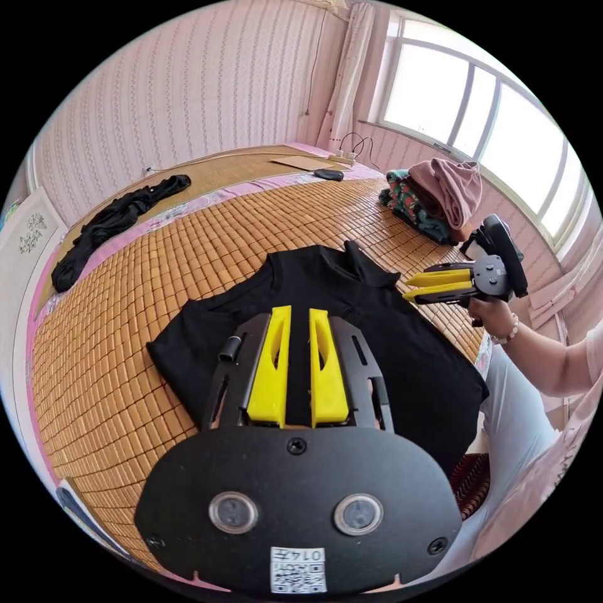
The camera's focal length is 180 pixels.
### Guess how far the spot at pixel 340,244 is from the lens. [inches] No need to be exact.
The spot at pixel 340,244 sits about 19in away.

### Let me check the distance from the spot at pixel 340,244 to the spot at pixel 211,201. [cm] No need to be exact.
Estimated: 53cm.

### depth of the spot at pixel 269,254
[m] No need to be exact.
Around 0.40m.

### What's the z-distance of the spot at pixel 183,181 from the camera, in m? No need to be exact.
Approximately 0.65m.

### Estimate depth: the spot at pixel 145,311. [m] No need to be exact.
Looks like 0.29m.

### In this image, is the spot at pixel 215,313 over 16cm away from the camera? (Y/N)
Y

